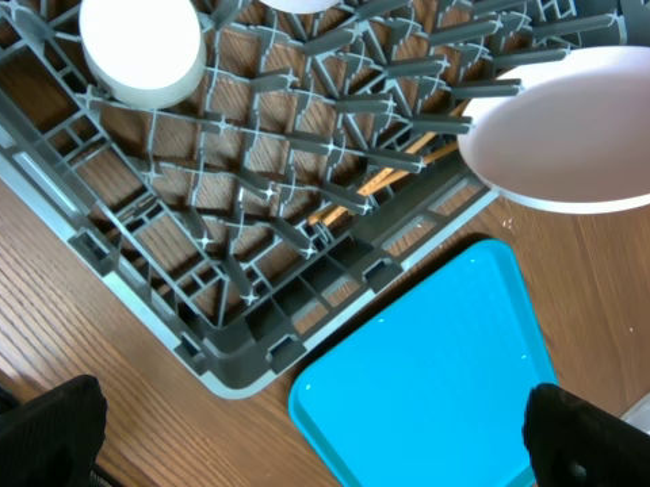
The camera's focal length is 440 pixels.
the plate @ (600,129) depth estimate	34.2 cm.
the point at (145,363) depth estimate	38.4 cm.
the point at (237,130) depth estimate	35.9 cm.
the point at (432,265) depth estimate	47.9 cm.
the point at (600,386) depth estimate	66.8 cm.
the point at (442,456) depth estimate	56.9 cm.
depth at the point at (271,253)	39.6 cm.
